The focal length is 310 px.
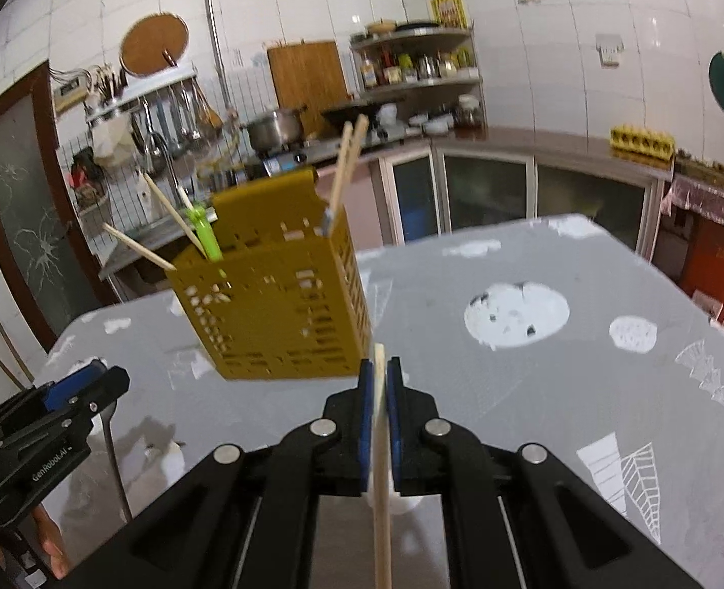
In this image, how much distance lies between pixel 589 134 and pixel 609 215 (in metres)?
0.631

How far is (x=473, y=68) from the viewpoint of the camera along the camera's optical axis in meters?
1.398

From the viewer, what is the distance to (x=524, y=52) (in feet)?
3.686

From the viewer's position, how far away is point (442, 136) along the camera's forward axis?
4.466ft

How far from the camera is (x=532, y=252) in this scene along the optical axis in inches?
14.13

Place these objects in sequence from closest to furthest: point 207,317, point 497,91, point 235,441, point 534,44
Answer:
point 235,441, point 207,317, point 534,44, point 497,91

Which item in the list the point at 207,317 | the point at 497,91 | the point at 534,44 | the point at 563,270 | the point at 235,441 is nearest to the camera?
the point at 235,441

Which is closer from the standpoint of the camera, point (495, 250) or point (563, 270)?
point (563, 270)

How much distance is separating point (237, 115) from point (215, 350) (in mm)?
1447

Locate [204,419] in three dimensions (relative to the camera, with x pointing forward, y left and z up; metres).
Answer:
(0.250, 0.148, -0.117)

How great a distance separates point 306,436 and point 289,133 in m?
1.332

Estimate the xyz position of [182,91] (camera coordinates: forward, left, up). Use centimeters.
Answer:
(106.9, 86.9, 94.7)

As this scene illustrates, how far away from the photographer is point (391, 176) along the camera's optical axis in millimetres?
1319

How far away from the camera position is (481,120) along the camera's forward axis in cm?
157.5

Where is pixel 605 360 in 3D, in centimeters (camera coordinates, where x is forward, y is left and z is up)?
(20.4, -20.7, -5.9)

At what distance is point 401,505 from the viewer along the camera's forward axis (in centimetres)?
16.3

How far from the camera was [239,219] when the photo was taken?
0.275m

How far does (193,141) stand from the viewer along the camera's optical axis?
1.185 metres

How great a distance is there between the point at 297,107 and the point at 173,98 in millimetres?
636

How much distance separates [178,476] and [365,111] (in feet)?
4.854

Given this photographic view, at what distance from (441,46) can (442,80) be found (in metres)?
0.307

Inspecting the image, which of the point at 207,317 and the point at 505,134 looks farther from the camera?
the point at 505,134

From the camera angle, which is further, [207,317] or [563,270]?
[563,270]
